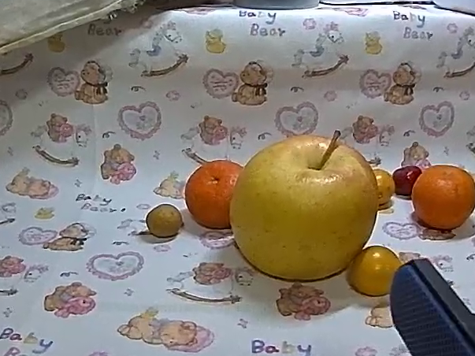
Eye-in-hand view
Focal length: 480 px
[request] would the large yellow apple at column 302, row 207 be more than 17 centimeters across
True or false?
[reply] false
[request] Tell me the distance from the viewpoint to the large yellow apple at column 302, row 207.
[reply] 25.2 centimeters
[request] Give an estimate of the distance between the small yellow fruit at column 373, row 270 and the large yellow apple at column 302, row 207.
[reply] 5.6 centimeters
